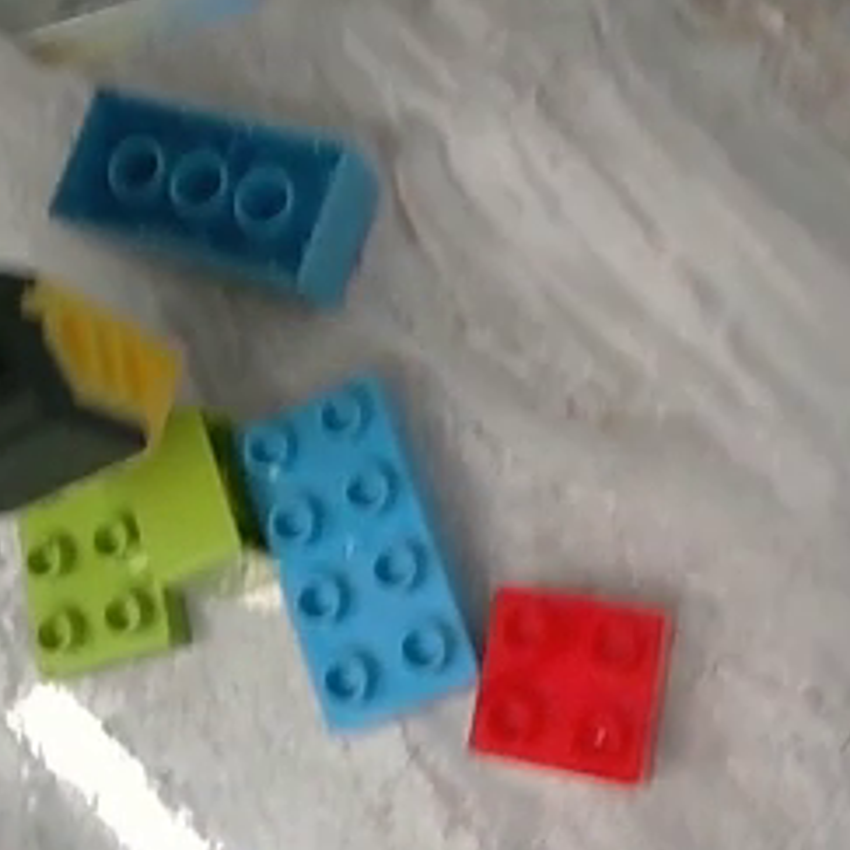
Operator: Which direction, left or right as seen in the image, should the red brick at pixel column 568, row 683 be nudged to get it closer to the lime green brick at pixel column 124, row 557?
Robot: Left
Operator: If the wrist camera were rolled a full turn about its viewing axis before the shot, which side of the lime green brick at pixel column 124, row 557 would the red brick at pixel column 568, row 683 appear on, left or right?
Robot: Right
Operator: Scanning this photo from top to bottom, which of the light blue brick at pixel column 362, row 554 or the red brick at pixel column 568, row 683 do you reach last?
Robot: The red brick
